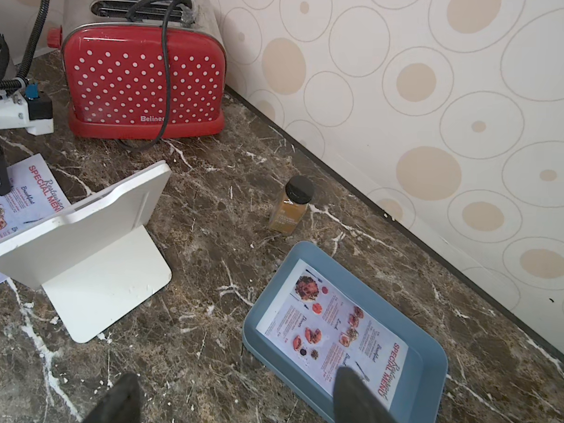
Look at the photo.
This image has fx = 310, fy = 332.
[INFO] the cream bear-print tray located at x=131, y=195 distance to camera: Not in this picture.
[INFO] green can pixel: Not in view.
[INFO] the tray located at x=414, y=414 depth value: 18.6 inches.
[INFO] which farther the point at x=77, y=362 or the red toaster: The red toaster.
